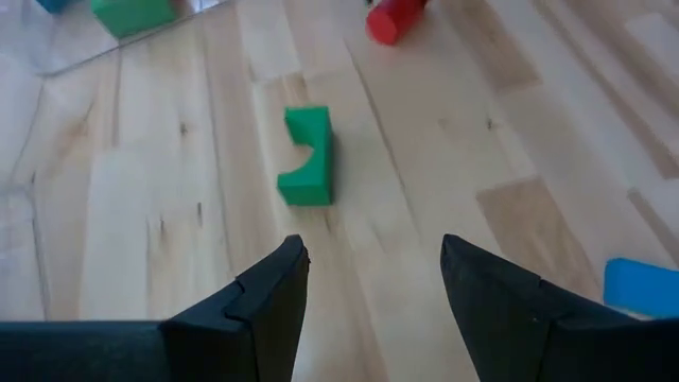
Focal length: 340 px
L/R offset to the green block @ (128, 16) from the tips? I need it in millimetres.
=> Should be 204 millimetres left.
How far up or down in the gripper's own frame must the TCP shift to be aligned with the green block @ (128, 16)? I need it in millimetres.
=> You'd move 102 millimetres up.
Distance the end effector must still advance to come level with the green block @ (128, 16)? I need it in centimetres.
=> About 24.5 centimetres, forward only.
